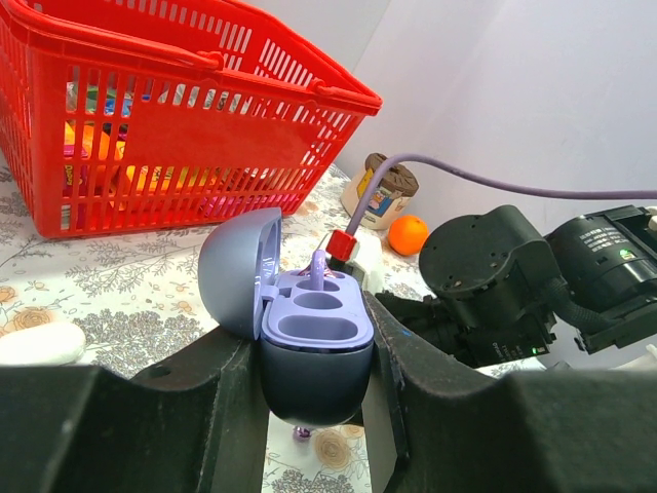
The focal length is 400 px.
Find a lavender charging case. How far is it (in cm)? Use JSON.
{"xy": [313, 334], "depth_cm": 9.9}
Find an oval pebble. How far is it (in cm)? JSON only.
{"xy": [55, 343], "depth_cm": 33.3}
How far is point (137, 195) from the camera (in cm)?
45.2
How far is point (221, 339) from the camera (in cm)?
9.6
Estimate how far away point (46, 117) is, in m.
0.330
